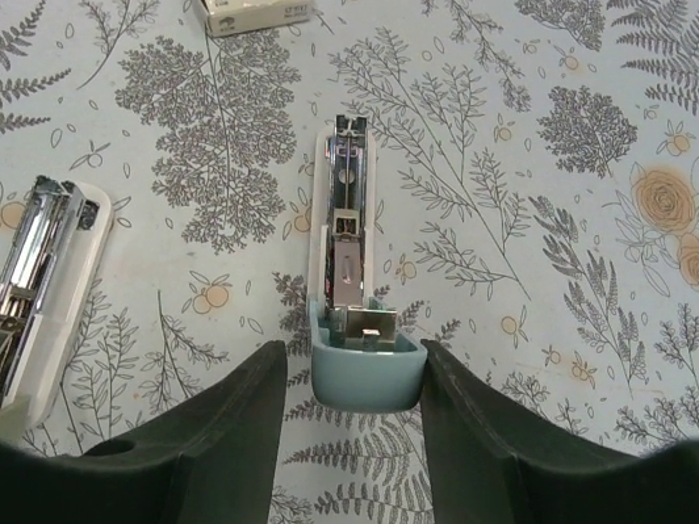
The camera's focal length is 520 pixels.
Work out which of the point at (435,49) and the point at (392,348) is closer to the camera.
Answer:
The point at (392,348).
Work out which of the point at (217,373) and the point at (469,208) is closer to the camera.
Answer:
The point at (217,373).
What is the distance between the camera and the point at (151,315) in inches?
Answer:
Roughly 8.8 inches.
depth of the point at (178,263)
Answer in inches.
Answer:
Roughly 9.2 inches.
Length of the straight line joining the point at (217,373) and the point at (3,86) in inches?
Answer:
Roughly 6.7 inches.
